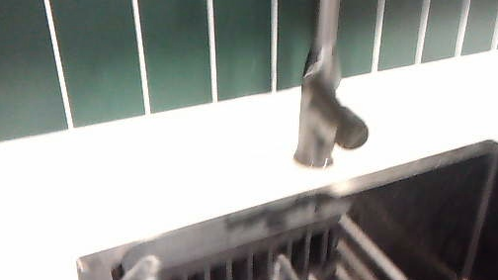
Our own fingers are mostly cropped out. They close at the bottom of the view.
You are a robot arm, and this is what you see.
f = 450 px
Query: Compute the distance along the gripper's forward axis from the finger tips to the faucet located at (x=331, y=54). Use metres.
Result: approx. 0.355 metres
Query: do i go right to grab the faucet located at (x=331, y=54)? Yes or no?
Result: yes
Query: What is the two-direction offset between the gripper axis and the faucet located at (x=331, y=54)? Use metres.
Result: right by 0.079 metres and down by 0.104 metres
